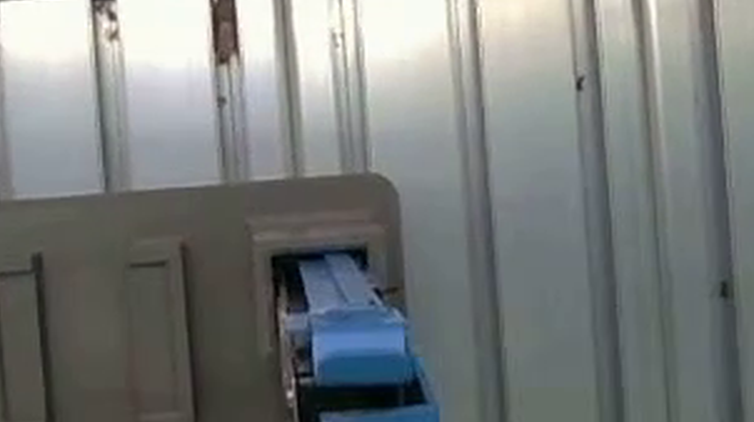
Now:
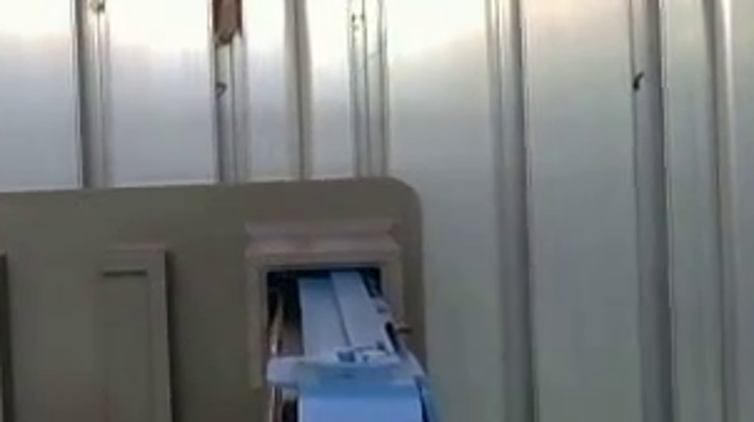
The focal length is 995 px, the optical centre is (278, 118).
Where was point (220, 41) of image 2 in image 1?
[220, 60]
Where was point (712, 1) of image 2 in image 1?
[641, 12]
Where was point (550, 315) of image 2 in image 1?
[513, 287]
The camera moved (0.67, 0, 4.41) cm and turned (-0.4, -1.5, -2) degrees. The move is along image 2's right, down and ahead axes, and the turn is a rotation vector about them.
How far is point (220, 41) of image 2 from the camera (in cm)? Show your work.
Same point in image 1: (220, 60)
Lens distortion: small
Corrected for the turn = (220, 60) rotated by (0.4, 1.5, 2) degrees = (248, 52)
Parallax in x = 248 - 220 = 28 px
Pixels from centre = 248 - 278 = -30 px
Depth = (focal length · move right - pixels from centre · move ahead) / parallax = (995 · 0.67 - (-30) · 4.41) / 28 = (666.65 - (-132.3)) / 28 = 798.95 / 28 = 28.5 cm
